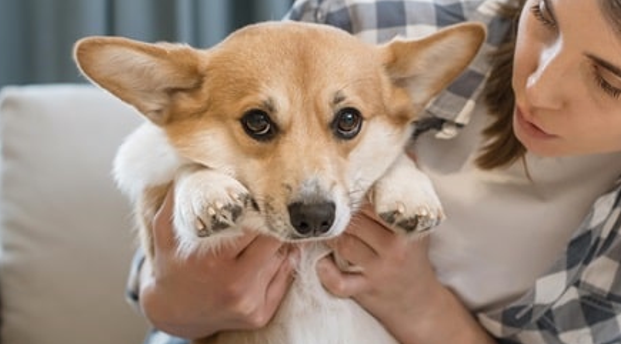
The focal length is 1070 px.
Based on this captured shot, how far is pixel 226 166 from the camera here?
130 cm

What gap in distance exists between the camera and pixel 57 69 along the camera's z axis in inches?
91.5

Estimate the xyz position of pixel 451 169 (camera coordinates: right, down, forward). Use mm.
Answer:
(201, -4, 1528)

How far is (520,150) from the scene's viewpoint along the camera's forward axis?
149 centimetres

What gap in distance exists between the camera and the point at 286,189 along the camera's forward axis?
4.01 feet

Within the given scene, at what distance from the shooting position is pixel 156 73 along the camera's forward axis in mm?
1328

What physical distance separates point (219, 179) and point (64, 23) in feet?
3.83

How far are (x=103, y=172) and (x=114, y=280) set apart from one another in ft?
0.63

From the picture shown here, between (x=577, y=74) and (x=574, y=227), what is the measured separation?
1.11ft

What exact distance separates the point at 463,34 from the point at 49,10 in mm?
1210

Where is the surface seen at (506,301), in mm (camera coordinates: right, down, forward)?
(279, 186, 1541)

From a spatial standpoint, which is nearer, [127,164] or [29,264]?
[127,164]

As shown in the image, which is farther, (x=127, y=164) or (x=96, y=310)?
(x=96, y=310)

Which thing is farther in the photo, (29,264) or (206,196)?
(29,264)

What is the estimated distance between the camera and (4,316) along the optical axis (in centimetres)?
187

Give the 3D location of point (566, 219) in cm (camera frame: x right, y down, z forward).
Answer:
(36, 7, 152)

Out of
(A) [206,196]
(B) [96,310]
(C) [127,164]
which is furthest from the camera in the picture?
(B) [96,310]

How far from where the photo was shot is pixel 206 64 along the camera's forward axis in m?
1.34

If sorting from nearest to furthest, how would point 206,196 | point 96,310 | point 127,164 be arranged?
1. point 206,196
2. point 127,164
3. point 96,310

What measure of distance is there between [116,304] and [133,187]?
45 centimetres

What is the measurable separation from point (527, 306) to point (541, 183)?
17 centimetres

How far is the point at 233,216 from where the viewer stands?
1.22 metres

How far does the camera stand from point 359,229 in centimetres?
138
